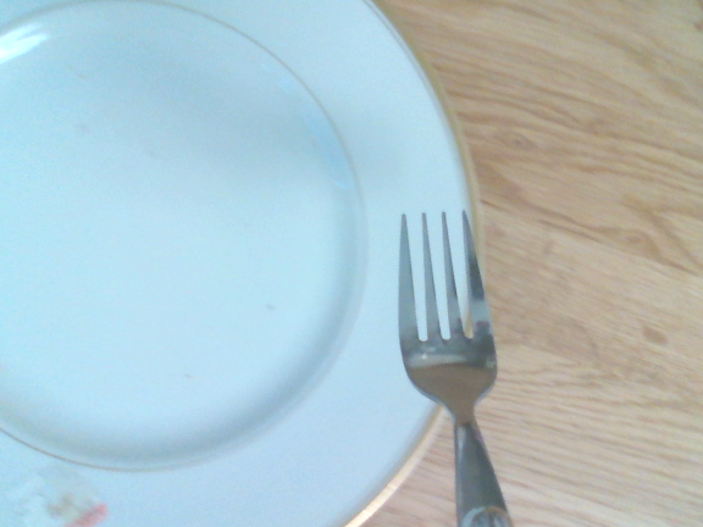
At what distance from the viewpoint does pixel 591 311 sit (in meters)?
0.301

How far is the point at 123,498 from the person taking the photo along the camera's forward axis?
0.275 metres

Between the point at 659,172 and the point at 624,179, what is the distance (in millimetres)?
16

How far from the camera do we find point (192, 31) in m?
0.282

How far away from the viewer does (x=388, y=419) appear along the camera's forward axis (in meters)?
0.275

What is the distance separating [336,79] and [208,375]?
12.4cm

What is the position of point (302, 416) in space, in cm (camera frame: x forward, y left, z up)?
(28.2, 1.9, -5.8)

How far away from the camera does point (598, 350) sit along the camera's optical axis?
300 millimetres

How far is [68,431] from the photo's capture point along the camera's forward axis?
0.277m

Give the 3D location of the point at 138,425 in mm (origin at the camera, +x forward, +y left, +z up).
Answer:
(281, 80, -61)

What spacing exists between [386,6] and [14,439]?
0.214 metres

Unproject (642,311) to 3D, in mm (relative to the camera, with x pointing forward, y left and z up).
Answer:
(303, -119, -20)

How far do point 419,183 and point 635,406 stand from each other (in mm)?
127

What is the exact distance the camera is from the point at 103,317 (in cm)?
28.0

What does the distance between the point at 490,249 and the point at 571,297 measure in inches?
1.52

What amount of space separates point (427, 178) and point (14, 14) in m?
0.163

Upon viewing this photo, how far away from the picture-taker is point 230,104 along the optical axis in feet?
0.935

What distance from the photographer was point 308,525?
0.272 m
